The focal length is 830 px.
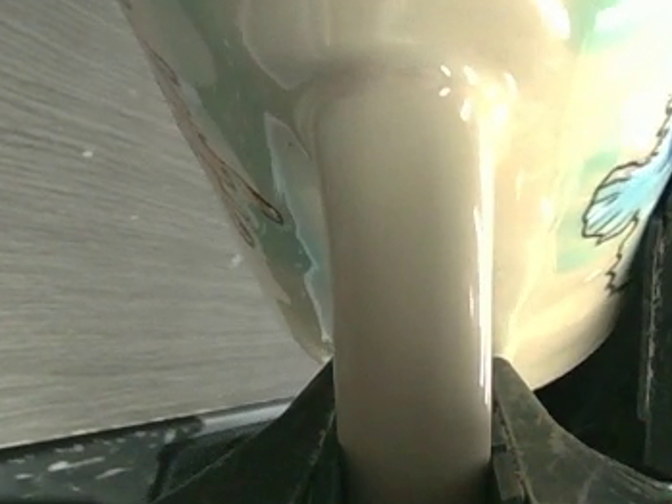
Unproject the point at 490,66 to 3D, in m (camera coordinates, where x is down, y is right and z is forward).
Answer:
(-0.019, 0.016, 0.086)

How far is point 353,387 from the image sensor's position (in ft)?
0.315

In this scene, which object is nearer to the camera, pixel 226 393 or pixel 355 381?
pixel 355 381

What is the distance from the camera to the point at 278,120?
0.095 m

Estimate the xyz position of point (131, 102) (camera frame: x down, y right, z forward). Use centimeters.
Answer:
(-6.3, -8.5, 36.6)

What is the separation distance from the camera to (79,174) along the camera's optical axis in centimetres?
35.3

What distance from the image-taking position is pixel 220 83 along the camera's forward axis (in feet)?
0.315

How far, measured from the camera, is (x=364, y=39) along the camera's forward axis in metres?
0.083

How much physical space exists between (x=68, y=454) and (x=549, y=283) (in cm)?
33.5

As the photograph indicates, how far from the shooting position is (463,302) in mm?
91

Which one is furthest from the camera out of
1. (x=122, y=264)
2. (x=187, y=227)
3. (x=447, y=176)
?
(x=187, y=227)

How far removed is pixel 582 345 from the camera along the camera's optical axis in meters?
0.155

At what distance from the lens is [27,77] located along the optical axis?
310mm

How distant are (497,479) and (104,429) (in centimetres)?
36.7

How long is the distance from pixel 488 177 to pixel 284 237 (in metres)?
0.037

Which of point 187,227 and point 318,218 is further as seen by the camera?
point 187,227

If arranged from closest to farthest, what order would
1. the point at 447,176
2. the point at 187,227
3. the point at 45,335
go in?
the point at 447,176
the point at 45,335
the point at 187,227

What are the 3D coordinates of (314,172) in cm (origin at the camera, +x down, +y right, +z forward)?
(-0.9, -0.2, 9.2)

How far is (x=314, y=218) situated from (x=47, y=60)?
24.2cm

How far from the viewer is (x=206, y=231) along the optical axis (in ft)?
1.504

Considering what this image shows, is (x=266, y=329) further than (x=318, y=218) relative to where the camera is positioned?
Yes

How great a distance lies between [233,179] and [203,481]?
41 mm
